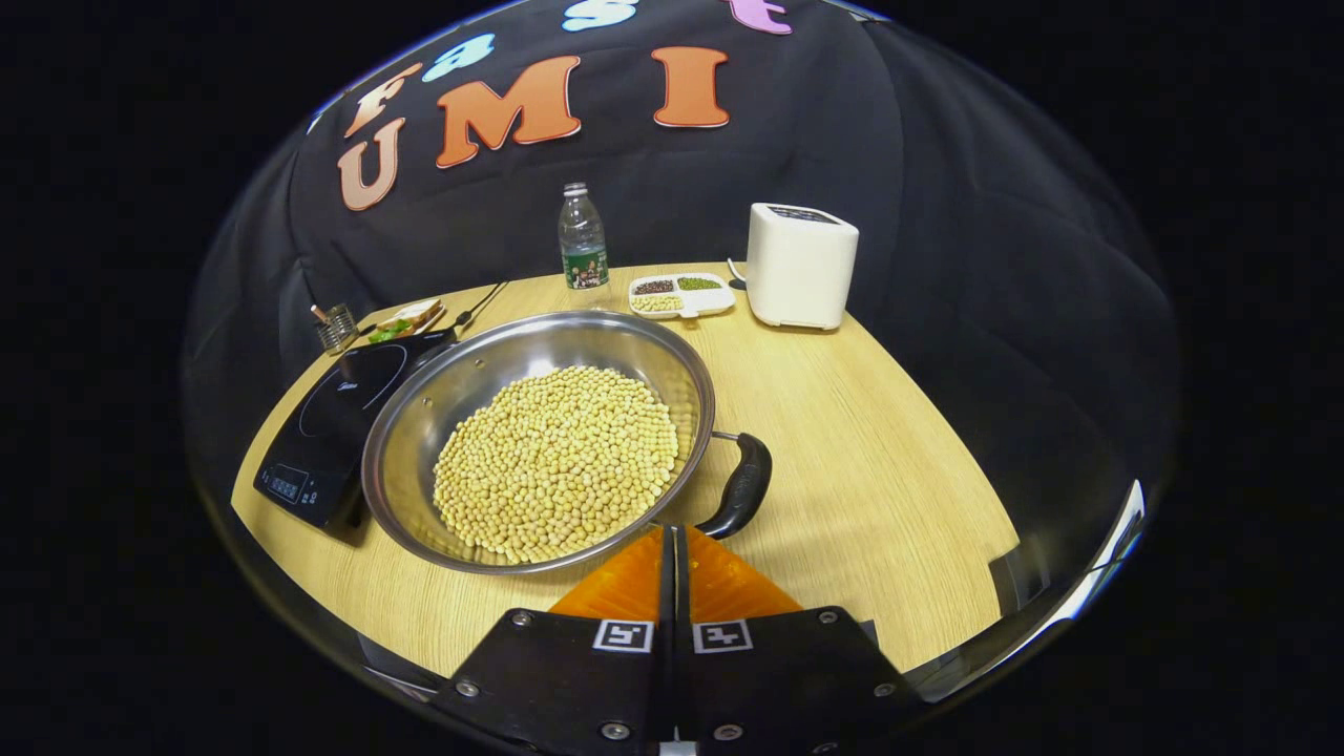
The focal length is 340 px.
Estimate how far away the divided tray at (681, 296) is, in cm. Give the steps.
Actual size ≈ 15.1 cm
Edges: (629, 295), (734, 295)
Apparent size = 734 - 629 = 105 px
Depth = focal length * actual size / apparent size = 340 * 15.1 / 105 = 48.9 cm
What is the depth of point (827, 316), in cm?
37.7
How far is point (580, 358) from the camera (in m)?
0.31
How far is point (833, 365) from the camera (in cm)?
34.3
